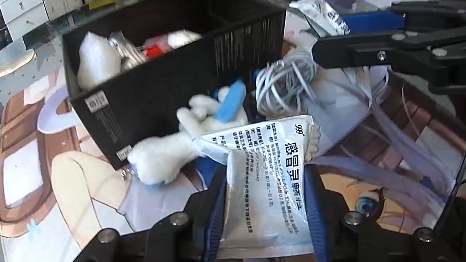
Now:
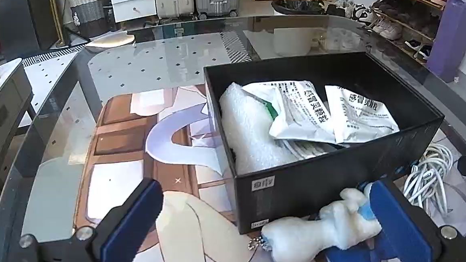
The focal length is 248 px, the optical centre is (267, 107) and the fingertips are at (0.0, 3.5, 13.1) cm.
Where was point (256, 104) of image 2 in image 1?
[107, 44]
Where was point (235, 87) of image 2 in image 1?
[90, 35]
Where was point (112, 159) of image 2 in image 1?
[15, 148]
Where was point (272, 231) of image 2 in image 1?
[133, 155]
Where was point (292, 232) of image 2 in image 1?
[148, 149]
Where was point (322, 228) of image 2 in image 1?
[178, 139]
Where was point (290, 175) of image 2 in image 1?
[127, 91]
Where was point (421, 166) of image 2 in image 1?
[277, 62]
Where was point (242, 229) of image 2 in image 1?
[113, 163]
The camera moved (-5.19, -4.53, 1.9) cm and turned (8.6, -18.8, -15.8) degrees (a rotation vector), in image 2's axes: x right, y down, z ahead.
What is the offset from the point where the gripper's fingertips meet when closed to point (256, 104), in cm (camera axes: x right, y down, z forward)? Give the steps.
Same point in image 1: (107, 44)
Lens distortion: too large to triangulate
Depth ≈ 18.6 cm
Right of the camera = (x − centre x) × depth ÷ focal length = (256 − 267) × 18.6 ÷ 248 = -0.8 cm
Down from the camera = (y − centre y) × depth ÷ focal length = (104 − 107) × 18.6 ÷ 248 = -0.2 cm
Offset = (right, down, depth) − fingertips = (-0.8, -0.2, 18.6) − (0.0, 3.5, 13.1) = (-0.8, -3.7, 5.5) cm
Would the fingertips close on that exact spot? no
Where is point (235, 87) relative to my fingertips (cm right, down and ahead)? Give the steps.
Same point in image 1: (90, 35)
Lens distortion: too large to triangulate
Depth ≈ 20.0 cm
Right of the camera = (x − centre x) × depth ÷ focal length = (235 − 267) × 20.0 ÷ 248 = -2.6 cm
Down from the camera = (y − centre y) × depth ÷ focal length = (87 − 107) × 20.0 ÷ 248 = -1.6 cm
Offset = (right, down, depth) − fingertips = (-2.6, -1.6, 20.0) − (0.0, 3.5, 13.1) = (-2.6, -5.1, 6.9) cm
Would the fingertips close on that exact spot? no
